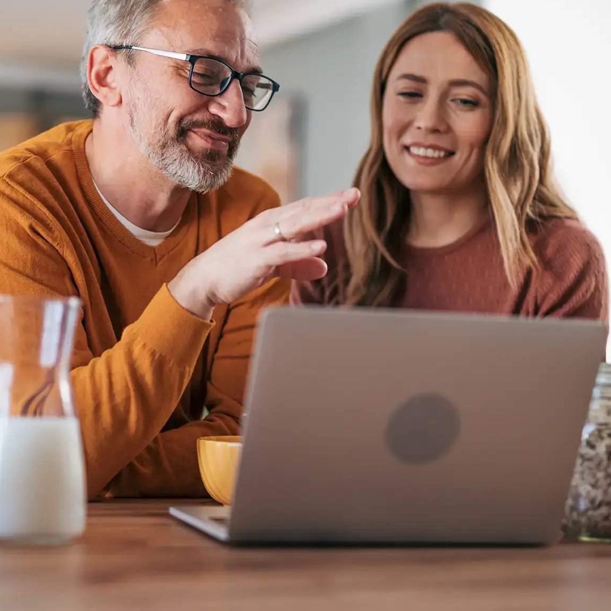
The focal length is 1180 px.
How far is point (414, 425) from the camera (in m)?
0.891
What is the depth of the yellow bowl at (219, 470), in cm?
112.7
